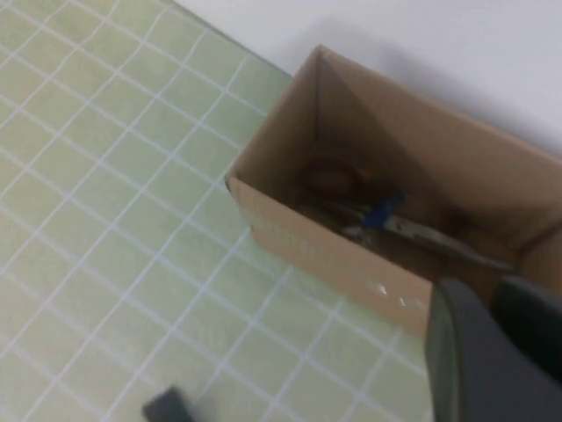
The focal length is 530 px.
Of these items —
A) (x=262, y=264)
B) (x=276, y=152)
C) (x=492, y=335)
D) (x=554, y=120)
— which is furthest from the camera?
(x=262, y=264)

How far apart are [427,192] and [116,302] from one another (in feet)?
0.88

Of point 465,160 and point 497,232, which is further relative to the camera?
point 497,232

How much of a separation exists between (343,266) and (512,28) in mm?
173

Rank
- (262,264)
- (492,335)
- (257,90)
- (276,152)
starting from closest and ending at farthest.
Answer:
(492,335) → (276,152) → (262,264) → (257,90)

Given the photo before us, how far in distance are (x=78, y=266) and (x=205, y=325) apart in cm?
11.7

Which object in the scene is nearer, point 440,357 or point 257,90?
point 440,357

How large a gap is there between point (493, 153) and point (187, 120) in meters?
0.26

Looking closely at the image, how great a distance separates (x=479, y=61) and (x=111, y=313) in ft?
1.06

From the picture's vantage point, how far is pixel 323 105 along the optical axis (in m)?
0.41

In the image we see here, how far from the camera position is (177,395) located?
0.40 m

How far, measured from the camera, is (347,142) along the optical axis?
0.44m

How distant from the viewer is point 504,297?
10.6 centimetres

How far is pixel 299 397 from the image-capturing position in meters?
0.40

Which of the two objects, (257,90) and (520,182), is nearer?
(520,182)

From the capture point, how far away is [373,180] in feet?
1.50

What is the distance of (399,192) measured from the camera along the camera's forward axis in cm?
45.1

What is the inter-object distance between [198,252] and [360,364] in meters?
0.16

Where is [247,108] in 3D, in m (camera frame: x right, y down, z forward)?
(-0.024, -0.100, 0.485)

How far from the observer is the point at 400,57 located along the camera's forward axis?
374 millimetres

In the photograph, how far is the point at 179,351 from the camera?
1.344 feet

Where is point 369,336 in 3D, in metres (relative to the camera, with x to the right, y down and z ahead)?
(0.074, 0.093, 0.411)

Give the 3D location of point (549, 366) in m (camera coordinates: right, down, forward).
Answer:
(0.045, 0.024, 0.087)
